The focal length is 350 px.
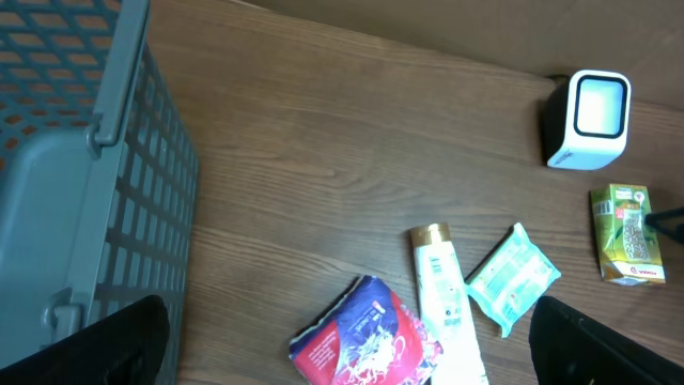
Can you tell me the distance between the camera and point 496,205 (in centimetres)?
50.3

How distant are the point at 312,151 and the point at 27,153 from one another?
36.9 centimetres

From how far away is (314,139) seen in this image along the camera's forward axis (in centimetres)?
51.8

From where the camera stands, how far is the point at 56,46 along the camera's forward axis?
32.5 cm

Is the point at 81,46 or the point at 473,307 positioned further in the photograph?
the point at 473,307

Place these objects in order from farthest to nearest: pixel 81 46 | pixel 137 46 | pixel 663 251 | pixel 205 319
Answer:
pixel 663 251 → pixel 205 319 → pixel 81 46 → pixel 137 46

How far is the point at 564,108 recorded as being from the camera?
485mm

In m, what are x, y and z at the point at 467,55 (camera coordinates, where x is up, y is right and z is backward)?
(0.234, 0.210, -0.583)

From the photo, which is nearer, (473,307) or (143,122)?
(143,122)

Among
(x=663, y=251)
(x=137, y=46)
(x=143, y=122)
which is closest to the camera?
(x=137, y=46)

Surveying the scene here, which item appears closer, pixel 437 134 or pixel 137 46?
pixel 137 46

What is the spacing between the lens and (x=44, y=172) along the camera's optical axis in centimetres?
44.4

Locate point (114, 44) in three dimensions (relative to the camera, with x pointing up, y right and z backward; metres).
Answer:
(0.095, -0.146, -0.219)

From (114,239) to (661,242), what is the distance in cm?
67.4

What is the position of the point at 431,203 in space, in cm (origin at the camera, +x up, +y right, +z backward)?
(-1.4, 12.6, -49.8)

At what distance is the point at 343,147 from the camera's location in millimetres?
518

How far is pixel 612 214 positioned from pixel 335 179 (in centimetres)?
38.9

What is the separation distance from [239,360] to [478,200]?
0.385m

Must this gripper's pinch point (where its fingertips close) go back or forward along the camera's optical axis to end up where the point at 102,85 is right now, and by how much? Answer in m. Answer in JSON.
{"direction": "forward", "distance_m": 0.114}

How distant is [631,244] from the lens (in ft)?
1.510

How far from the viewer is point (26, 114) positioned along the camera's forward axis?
0.415 m

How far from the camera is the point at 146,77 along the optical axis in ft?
0.917

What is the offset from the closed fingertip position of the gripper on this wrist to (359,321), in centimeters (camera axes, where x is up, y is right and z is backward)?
(-10.8, 1.9, -29.1)

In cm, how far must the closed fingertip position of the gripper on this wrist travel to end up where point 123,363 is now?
5.2

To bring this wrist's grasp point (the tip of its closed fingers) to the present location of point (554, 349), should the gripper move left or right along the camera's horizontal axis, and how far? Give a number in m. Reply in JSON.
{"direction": "right", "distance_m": 0.049}

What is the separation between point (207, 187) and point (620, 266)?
56.5cm

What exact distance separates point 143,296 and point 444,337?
32.6 centimetres
